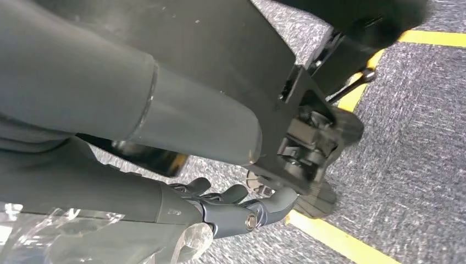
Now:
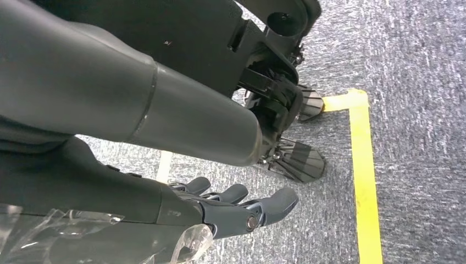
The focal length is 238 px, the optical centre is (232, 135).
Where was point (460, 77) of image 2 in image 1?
out of view
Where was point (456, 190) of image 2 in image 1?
out of view
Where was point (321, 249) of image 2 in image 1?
out of view
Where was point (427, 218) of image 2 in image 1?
out of view
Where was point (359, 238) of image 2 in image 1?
out of view
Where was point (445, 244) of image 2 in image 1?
out of view
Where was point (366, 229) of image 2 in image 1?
out of view
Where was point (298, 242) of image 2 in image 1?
out of view
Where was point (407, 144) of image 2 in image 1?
out of view
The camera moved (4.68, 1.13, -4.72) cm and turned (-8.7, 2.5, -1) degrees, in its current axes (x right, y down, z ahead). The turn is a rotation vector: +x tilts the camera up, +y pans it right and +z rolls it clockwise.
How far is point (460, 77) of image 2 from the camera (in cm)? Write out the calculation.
In image 1: out of view, so can't triangulate
Estimated depth ≈ 43.1 cm
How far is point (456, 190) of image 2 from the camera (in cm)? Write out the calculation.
In image 1: out of view, so can't triangulate
Estimated depth ≈ 38.3 cm
